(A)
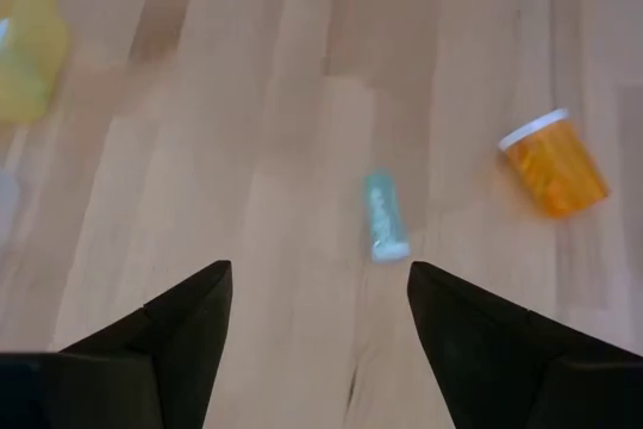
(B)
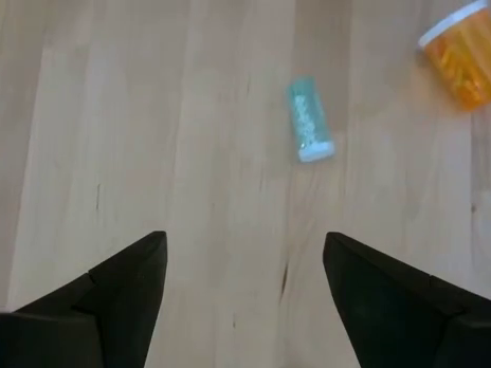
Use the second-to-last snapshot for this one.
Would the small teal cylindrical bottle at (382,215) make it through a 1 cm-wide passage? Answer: no
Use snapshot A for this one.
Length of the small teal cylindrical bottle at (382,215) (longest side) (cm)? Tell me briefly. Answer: Estimated 7.3 cm.
